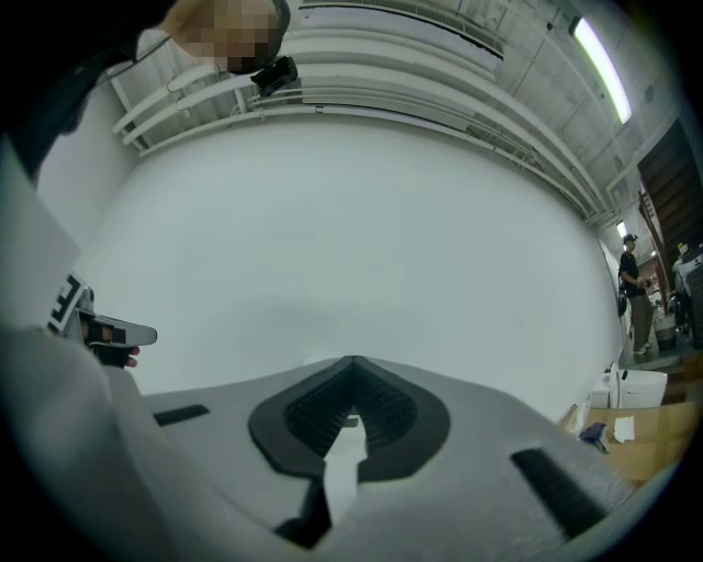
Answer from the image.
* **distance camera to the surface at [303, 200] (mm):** 584
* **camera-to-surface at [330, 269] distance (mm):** 487
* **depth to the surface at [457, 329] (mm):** 448
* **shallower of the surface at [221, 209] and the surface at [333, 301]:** surface at [333, 301]
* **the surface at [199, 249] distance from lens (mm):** 482
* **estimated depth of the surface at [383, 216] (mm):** 579
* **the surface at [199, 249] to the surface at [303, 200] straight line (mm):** 438
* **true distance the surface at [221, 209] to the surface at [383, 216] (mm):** 660
